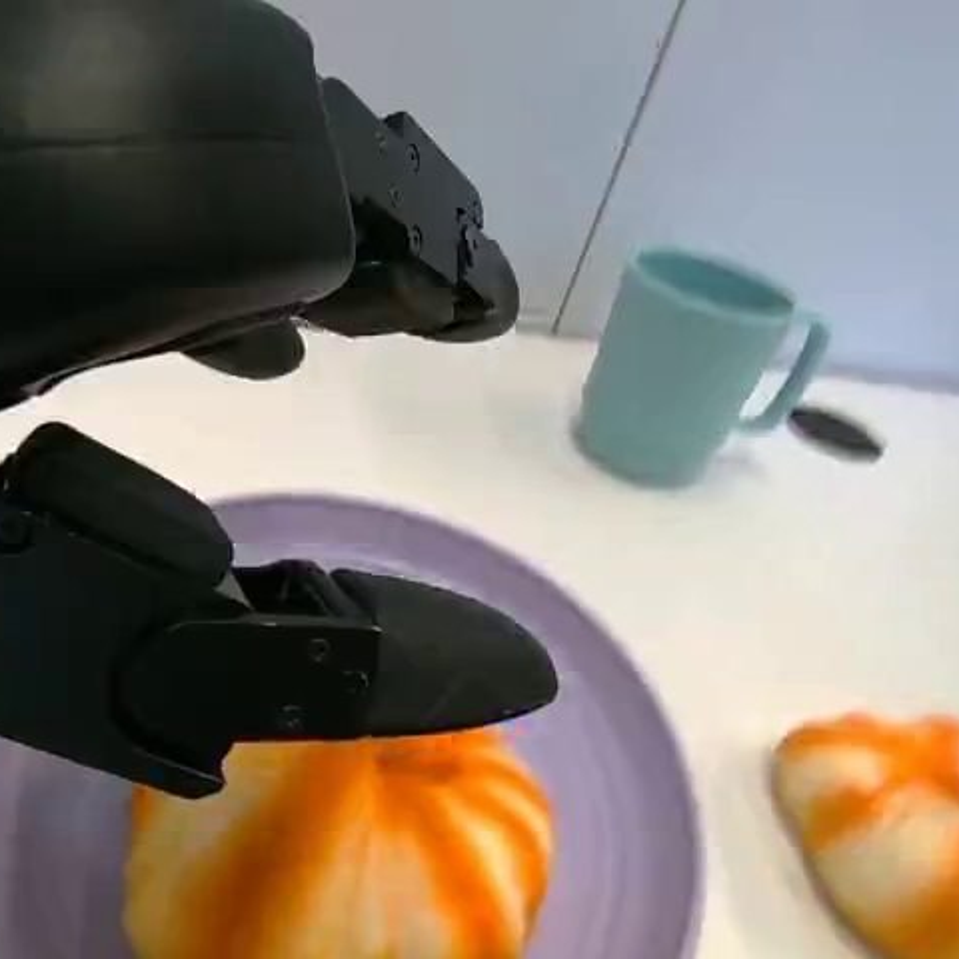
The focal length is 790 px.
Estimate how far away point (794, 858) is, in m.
0.236
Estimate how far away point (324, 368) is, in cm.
41.9
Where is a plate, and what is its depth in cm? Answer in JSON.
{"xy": [630, 740], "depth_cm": 23.9}
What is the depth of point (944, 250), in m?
0.489
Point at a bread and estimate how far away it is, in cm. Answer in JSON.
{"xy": [356, 864], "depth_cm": 16.4}
